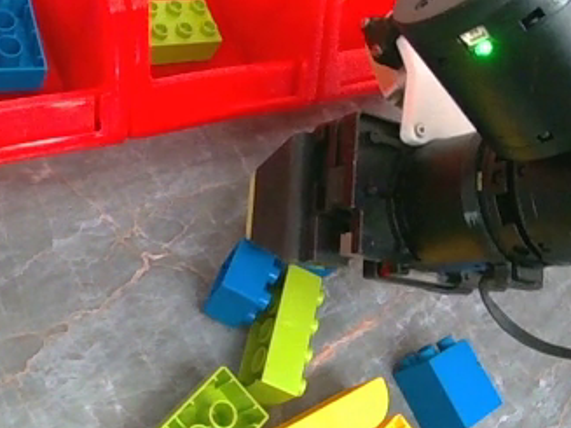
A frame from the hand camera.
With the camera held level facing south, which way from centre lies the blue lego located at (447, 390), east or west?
west
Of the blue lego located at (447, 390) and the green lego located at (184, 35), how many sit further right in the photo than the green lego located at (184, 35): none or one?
one
